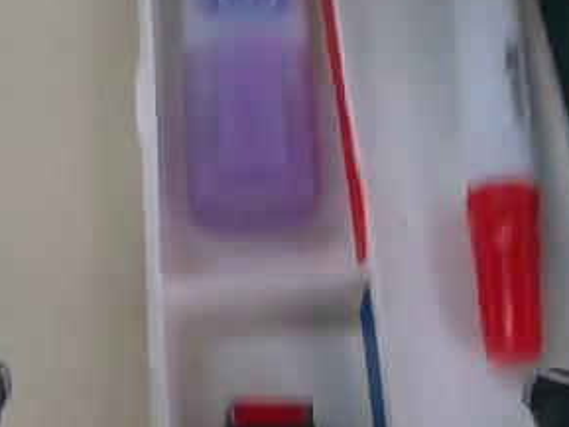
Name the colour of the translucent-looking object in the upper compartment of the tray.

Purple

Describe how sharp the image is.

The image is soft and blurry, with little fine detail visible.

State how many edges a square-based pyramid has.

A square-based pyramid has eight edges.

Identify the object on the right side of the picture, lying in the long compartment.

It looks like a marker with its cap on.

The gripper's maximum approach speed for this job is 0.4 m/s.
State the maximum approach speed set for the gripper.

0.4 m/s

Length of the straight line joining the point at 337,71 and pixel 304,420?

2.9in

